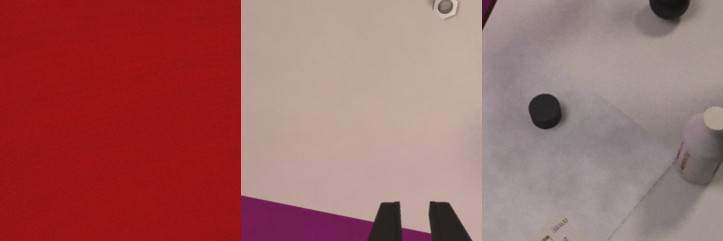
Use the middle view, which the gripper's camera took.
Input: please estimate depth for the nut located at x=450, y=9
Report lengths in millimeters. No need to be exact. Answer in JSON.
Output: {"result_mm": 289}
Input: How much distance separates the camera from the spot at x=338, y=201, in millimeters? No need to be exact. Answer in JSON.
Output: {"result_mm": 413}
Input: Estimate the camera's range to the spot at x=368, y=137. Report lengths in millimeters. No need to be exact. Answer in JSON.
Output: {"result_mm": 365}
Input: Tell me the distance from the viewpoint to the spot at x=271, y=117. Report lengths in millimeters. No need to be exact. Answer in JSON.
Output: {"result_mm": 357}
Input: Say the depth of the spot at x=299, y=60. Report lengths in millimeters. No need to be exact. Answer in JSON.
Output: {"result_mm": 324}
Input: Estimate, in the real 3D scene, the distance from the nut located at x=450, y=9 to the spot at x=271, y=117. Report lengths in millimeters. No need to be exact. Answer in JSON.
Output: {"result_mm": 176}
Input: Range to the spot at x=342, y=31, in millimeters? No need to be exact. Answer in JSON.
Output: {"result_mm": 308}
